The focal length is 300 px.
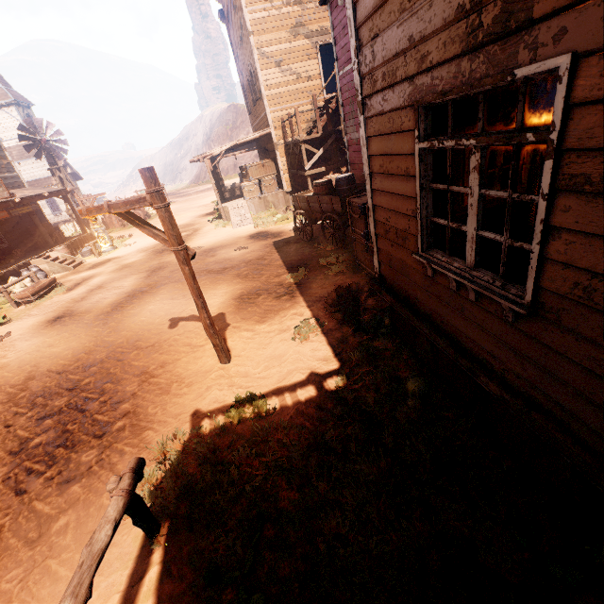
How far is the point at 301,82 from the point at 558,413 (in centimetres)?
1814

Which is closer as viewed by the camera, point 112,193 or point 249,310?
point 249,310

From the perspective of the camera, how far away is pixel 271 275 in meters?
9.02

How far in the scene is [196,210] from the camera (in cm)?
2545

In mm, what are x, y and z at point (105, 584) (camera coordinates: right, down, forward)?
(-1885, 2707, 2893)

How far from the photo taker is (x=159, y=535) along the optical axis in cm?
315

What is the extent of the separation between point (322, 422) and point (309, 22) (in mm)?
18511

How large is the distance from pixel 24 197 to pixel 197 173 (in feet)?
168

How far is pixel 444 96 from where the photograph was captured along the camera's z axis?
237 centimetres

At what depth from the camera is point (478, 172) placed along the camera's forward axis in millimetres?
2348

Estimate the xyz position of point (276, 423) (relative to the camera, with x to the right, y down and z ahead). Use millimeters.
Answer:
(-344, 1669, 4156)

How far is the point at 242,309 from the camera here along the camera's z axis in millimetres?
7457

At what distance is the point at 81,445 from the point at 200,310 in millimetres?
2649

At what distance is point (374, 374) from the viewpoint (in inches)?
179

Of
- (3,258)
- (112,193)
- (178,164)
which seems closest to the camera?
(3,258)

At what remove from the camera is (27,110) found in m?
34.8

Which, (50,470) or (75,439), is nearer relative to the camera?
(50,470)

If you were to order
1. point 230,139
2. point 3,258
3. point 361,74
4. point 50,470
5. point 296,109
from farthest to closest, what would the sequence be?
1. point 230,139
2. point 3,258
3. point 296,109
4. point 50,470
5. point 361,74

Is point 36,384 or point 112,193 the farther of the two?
point 112,193

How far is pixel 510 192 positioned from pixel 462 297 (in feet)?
3.60

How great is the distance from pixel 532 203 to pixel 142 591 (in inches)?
181

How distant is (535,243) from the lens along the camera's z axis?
197cm

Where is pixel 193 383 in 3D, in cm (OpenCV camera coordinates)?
(-190, 143, 530)
